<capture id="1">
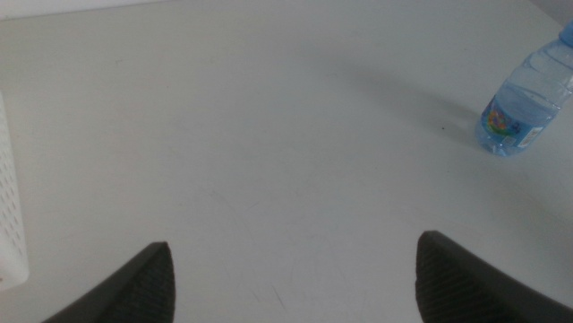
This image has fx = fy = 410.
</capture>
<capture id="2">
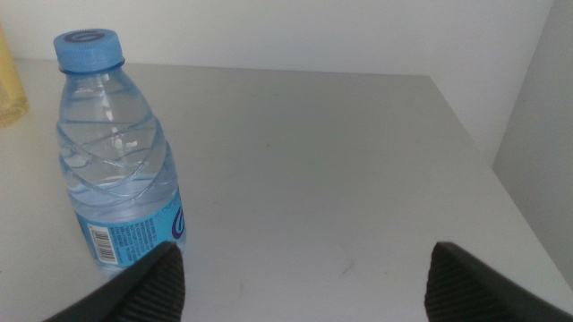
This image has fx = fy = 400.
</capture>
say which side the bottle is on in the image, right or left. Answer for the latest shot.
left
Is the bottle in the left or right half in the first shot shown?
right
